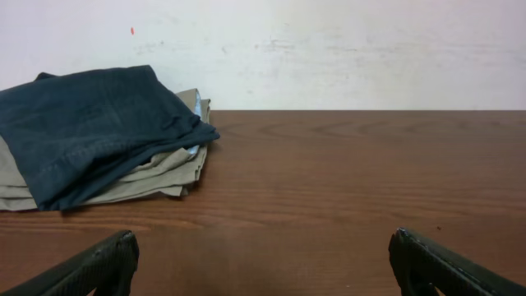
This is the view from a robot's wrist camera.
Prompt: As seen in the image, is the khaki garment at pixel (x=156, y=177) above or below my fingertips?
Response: above

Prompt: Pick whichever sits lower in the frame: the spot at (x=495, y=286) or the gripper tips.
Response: the spot at (x=495, y=286)

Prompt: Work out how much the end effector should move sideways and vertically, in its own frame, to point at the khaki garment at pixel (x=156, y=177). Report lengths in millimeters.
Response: left: 144, then down: 118

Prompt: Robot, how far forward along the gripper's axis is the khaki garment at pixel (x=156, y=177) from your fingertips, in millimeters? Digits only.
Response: 231

